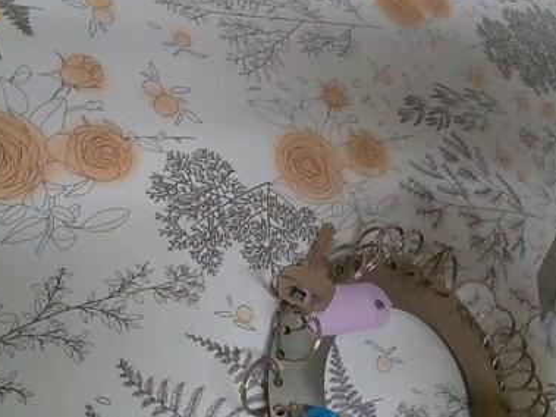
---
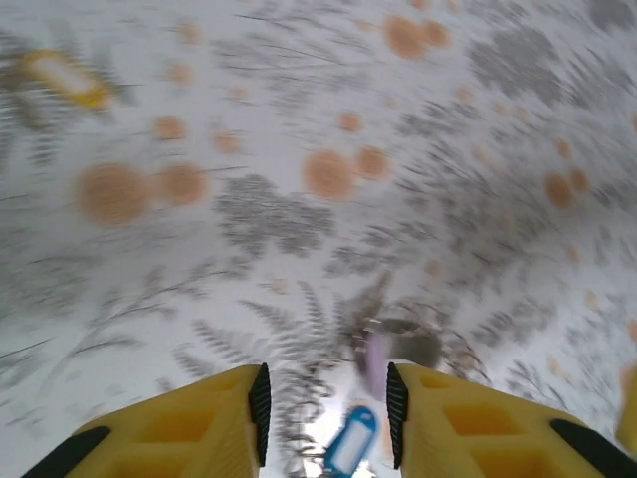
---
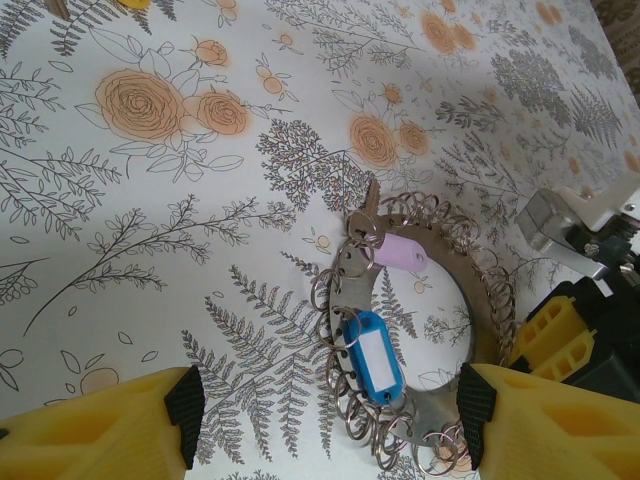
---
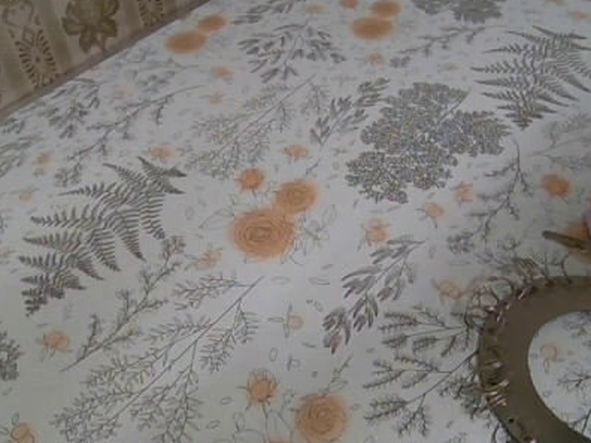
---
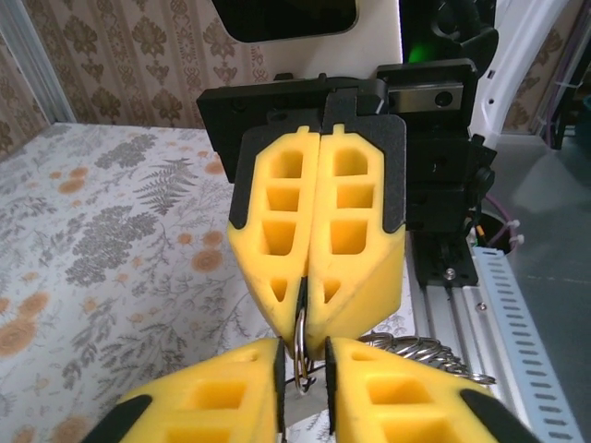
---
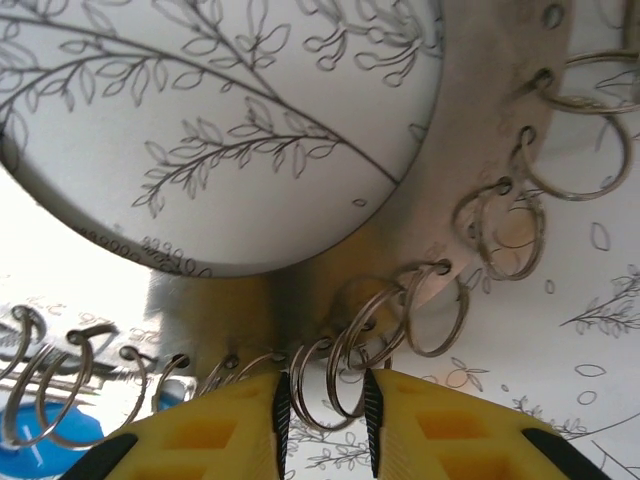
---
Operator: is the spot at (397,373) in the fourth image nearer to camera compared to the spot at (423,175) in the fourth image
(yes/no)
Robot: Yes
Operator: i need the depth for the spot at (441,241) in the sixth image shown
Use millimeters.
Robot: About 94 millimetres
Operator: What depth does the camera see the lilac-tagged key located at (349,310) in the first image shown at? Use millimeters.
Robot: About 261 millimetres
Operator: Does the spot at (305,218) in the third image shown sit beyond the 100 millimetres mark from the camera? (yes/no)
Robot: Yes
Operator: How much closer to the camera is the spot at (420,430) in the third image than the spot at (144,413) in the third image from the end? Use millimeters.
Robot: 98 millimetres
